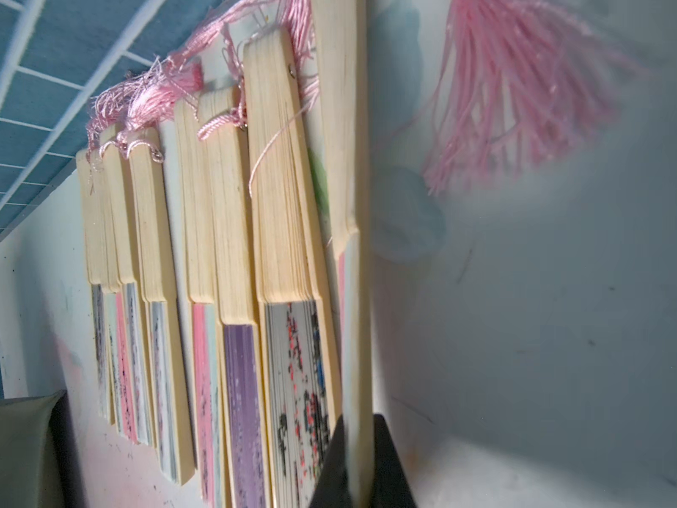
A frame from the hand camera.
estimated 3D distance, the spot at 451,26 to the spot at 406,161 (m):
0.039
the spot at 477,275 distance to camera (m):
0.084
distance from the spot at 558,369 to the end fan at 351,176 (m):
0.078
